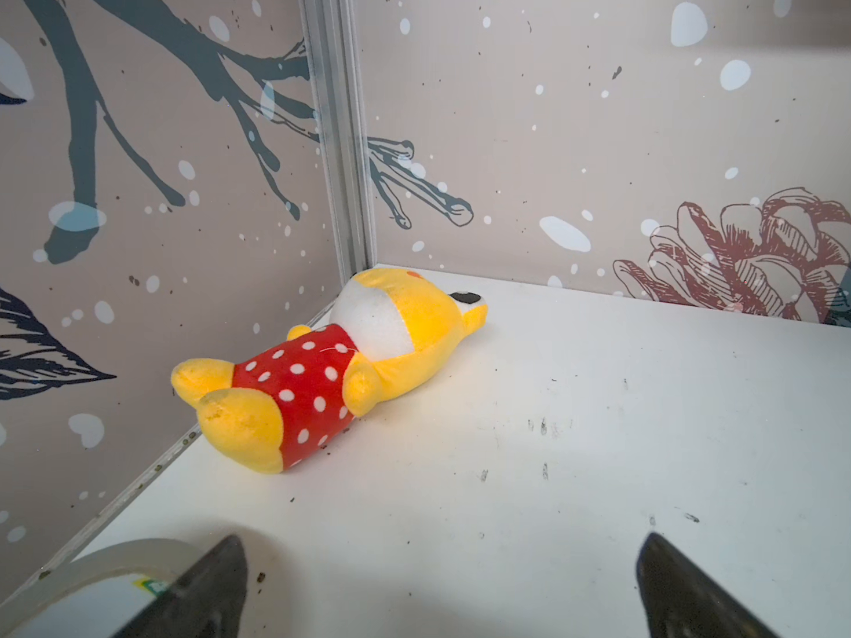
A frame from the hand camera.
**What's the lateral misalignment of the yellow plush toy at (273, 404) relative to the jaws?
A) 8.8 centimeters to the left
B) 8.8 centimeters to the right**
A) 8.8 centimeters to the left

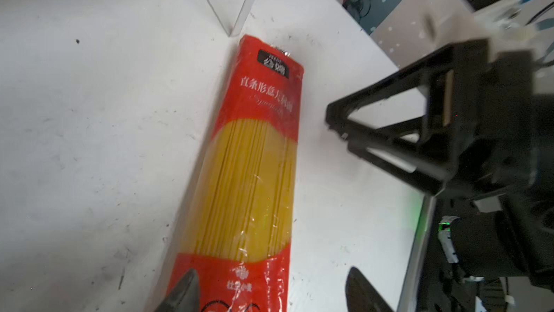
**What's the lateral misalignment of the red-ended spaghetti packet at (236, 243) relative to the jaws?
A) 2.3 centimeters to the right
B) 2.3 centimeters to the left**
B) 2.3 centimeters to the left

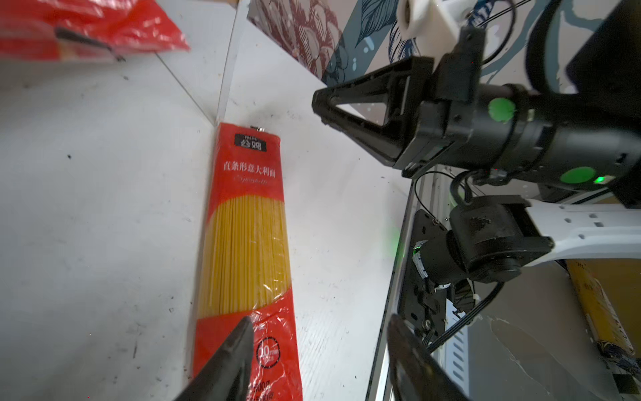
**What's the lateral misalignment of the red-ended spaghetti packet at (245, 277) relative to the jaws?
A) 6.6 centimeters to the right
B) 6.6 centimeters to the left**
B) 6.6 centimeters to the left

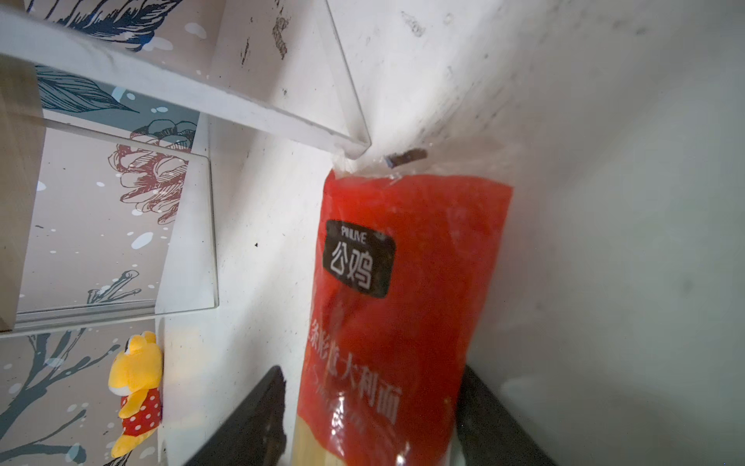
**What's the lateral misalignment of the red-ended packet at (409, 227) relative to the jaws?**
1.3 centimeters to the right.

